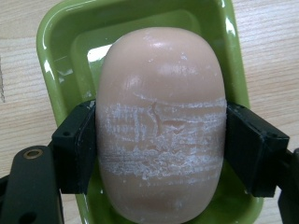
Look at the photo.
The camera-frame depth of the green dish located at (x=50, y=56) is 88 mm.
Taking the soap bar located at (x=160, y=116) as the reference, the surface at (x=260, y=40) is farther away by 57 mm.
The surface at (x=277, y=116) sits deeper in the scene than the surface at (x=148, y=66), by 61 mm.
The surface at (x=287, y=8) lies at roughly 127 mm from the camera.
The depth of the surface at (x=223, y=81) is 96 mm.
